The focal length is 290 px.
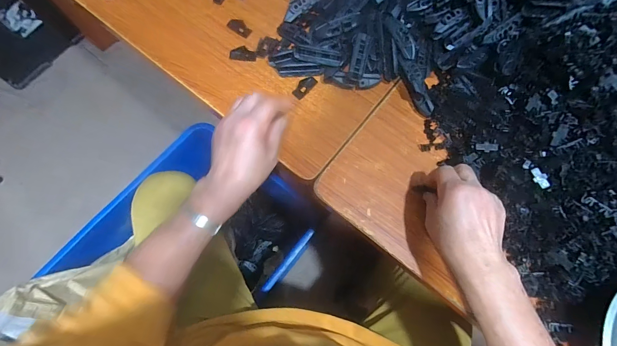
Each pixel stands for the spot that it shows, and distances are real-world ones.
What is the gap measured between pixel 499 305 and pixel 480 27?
377 mm

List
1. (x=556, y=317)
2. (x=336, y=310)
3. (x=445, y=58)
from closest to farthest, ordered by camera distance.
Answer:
(x=556, y=317), (x=445, y=58), (x=336, y=310)

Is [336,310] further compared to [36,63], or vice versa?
[36,63]

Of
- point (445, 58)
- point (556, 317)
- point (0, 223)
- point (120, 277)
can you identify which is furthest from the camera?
point (0, 223)

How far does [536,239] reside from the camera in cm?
35.7

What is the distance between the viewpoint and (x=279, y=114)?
0.359 meters

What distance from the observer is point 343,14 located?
44.8cm

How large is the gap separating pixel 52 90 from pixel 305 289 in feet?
4.114

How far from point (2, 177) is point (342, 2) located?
1284 millimetres

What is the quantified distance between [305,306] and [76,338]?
2.444 feet

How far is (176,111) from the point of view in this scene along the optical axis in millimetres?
1311

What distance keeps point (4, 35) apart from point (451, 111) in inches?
59.14

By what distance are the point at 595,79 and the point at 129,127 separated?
1436mm

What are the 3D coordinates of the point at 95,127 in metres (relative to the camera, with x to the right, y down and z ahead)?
(-0.877, -0.188, 1.199)

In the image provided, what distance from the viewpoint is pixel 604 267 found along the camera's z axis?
0.338 m

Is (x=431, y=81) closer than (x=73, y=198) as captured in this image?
Yes

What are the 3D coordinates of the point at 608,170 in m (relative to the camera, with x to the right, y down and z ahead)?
(0.362, -0.003, 0.352)

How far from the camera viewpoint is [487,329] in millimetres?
277

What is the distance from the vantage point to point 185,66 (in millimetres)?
466

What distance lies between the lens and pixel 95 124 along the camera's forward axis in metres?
1.201

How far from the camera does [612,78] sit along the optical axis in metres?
0.334

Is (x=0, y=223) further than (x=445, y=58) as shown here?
Yes

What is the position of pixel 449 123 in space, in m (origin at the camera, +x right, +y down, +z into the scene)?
(0.204, -0.072, 0.421)
